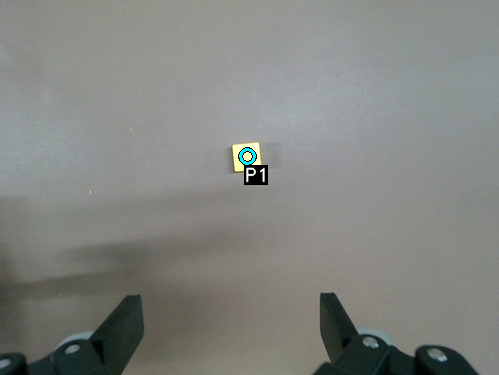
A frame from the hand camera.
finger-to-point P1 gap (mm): 428
